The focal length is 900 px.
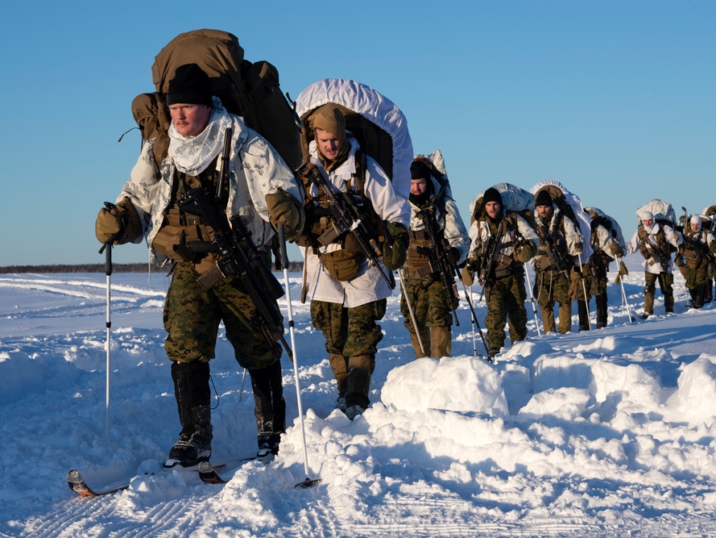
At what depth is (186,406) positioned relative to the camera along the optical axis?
519 centimetres

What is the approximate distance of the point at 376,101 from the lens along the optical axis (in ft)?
23.6

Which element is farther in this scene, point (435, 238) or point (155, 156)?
point (435, 238)

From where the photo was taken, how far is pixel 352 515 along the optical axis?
12.3 ft

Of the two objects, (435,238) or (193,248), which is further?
(435,238)

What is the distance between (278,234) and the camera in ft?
17.5

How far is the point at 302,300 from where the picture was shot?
6742 millimetres

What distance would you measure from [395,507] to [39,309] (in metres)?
16.0

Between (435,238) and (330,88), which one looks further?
(435,238)

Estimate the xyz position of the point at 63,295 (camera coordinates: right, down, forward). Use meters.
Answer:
(-7.42, 0.67, 22.66)

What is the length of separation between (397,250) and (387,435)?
1955mm

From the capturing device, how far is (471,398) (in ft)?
16.6

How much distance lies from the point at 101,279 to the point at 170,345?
2594 centimetres

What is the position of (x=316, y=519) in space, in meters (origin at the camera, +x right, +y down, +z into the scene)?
(-0.18, 1.05, 3.77)

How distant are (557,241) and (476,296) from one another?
7.37 metres

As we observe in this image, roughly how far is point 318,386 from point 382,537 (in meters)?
4.89

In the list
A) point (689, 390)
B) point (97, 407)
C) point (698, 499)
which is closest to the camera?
point (698, 499)

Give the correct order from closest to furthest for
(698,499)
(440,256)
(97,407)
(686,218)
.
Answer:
(698,499) → (97,407) → (440,256) → (686,218)

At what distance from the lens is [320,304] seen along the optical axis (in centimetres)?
687

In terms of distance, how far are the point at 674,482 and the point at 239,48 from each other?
11.0 feet

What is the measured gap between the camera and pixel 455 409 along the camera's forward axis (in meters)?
5.05

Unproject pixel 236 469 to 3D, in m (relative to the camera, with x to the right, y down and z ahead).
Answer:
(-0.70, 1.14, 5.16)

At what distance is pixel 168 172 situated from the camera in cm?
507
